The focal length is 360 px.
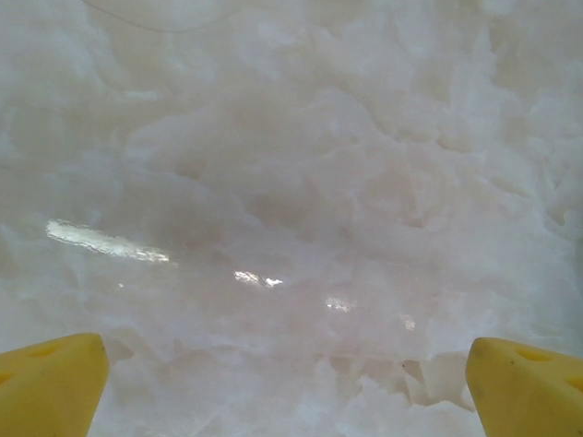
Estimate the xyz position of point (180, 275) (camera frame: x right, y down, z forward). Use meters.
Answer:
(-0.047, 0.024, 0.154)

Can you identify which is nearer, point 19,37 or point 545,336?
point 19,37

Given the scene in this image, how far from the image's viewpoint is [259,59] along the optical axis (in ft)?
0.550

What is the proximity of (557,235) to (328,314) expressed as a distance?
0.136m

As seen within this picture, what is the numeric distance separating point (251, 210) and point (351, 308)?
65 millimetres

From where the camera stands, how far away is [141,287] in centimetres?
15.0

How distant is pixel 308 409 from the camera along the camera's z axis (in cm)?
16.1

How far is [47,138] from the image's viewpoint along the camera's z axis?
0.146m

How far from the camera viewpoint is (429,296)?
0.584 ft

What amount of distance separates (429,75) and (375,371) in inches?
5.90

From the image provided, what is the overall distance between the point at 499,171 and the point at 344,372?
131mm

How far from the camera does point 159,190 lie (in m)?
0.154

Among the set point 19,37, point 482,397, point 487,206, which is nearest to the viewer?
point 482,397

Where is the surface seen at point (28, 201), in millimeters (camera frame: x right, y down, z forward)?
(-106, -7, 143)

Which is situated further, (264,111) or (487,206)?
(487,206)

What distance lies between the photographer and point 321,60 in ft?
0.572

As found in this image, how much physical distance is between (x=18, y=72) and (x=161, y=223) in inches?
3.31

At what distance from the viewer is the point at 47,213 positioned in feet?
0.472

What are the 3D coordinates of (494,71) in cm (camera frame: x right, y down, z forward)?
(11.0, -8.0, 19.7)

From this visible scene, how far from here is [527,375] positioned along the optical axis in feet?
0.241

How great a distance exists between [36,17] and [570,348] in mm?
301

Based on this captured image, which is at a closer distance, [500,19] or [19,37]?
[19,37]

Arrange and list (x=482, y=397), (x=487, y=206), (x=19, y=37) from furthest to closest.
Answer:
1. (x=487, y=206)
2. (x=19, y=37)
3. (x=482, y=397)
